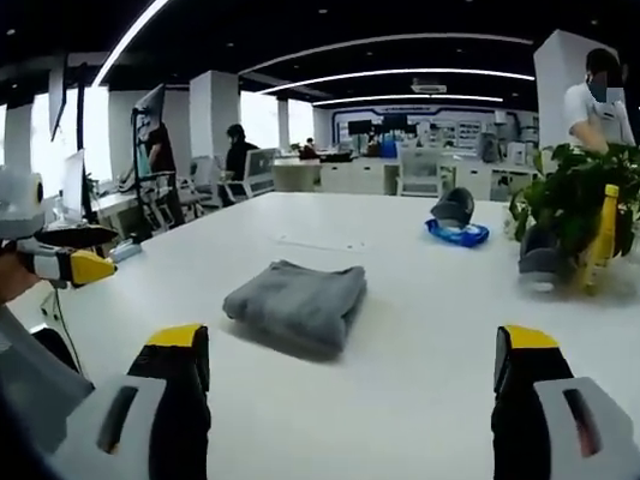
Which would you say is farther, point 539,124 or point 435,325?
point 539,124

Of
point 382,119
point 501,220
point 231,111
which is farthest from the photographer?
point 382,119

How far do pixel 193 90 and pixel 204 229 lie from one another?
4.89 meters

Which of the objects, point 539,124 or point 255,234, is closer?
point 255,234

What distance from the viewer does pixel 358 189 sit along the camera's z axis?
289.8 cm

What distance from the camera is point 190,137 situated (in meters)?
4.47

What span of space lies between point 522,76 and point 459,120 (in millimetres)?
2055

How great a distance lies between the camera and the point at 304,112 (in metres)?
5.80

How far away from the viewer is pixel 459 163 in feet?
7.60

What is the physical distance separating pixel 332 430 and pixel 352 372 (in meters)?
0.08

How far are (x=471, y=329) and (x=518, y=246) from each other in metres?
0.37

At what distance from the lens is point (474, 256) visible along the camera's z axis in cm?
50.2

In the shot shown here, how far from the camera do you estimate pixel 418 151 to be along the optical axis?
2.56 metres

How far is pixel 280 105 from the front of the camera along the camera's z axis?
5.63 meters

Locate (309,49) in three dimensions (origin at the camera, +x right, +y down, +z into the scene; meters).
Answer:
(-0.276, -3.319, 3.553)

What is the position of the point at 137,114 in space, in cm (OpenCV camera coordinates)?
(-156.8, -98.0, 152.0)

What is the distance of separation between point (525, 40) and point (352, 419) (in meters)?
4.69

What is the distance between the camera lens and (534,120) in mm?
4030

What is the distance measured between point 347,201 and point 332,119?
561.5 cm

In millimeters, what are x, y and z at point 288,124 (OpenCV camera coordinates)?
(-802, -2781, 5671)

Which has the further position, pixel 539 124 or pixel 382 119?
pixel 382 119

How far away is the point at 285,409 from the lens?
227mm

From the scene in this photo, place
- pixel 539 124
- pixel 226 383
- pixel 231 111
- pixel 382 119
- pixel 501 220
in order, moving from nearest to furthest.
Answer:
pixel 226 383 → pixel 501 220 → pixel 539 124 → pixel 231 111 → pixel 382 119
